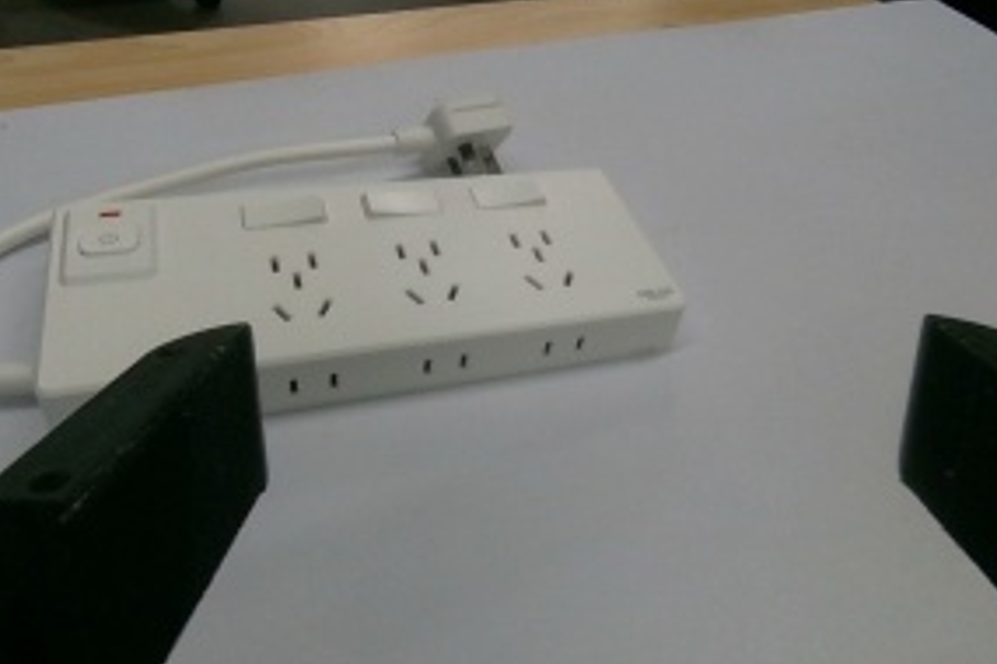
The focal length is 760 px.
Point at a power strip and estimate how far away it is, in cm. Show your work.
Location: (407, 284)
Endpoints: (48, 317), (666, 273)
Size in pixels = √((666 − 48)² + (317 − 273)²) = 620 px
True size ≈ 21.1 cm
Distance = focal length × true size ÷ size in pixels = 760 × 21.1 ÷ 620 = 25.9 cm
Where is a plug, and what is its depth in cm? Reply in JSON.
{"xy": [470, 124], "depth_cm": 32.9}
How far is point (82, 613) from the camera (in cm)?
6.3
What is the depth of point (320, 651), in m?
0.200
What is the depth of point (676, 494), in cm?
25.1
